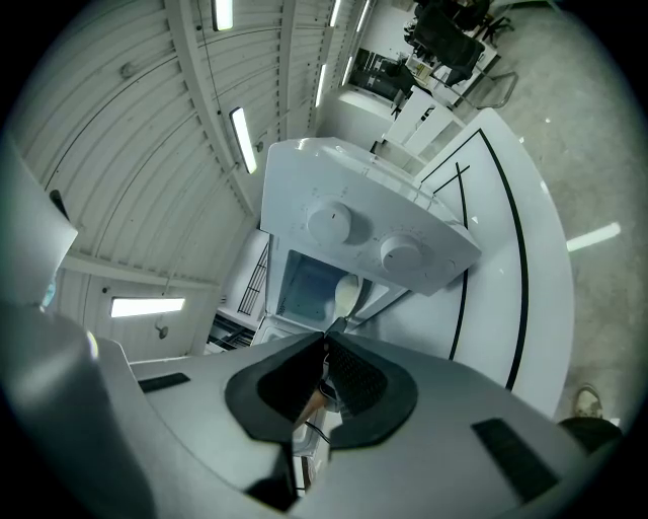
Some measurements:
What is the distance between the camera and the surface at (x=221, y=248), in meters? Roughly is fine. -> 2.94 meters
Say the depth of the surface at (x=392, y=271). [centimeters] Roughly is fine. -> 15 centimeters
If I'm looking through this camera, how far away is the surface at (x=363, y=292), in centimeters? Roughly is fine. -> 32 centimeters
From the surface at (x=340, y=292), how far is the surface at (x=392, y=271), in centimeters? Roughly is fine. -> 25 centimeters
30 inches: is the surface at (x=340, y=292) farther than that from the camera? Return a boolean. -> false
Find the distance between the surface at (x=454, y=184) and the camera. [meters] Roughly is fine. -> 0.23 meters
